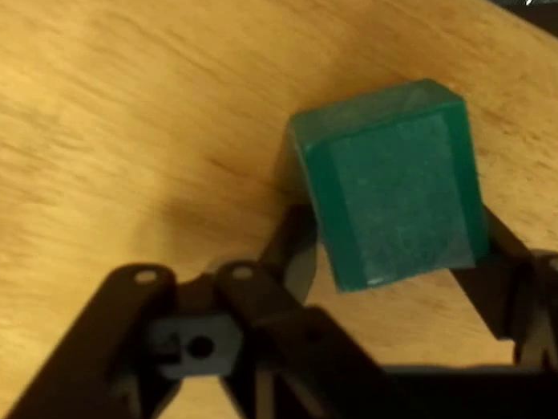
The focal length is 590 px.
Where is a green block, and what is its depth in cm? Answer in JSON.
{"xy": [398, 197], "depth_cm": 13.7}
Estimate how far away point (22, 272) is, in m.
0.156
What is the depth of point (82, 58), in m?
0.141
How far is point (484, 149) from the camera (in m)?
0.165
